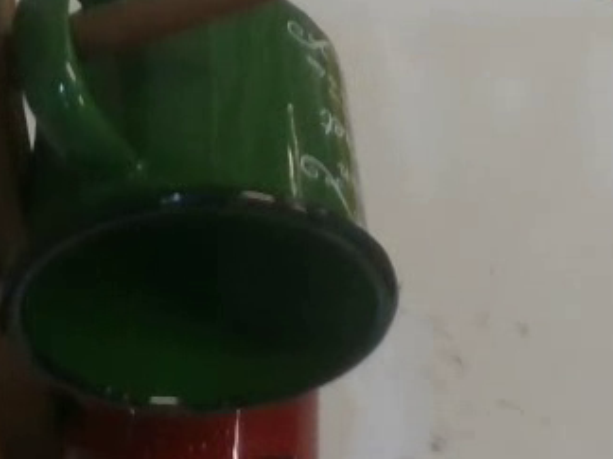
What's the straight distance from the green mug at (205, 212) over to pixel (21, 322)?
56 mm.
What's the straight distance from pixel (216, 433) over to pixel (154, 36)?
157 mm.
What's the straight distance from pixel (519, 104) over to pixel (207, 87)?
373 mm.
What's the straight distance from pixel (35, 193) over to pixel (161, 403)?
63 mm.
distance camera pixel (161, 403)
286 mm.
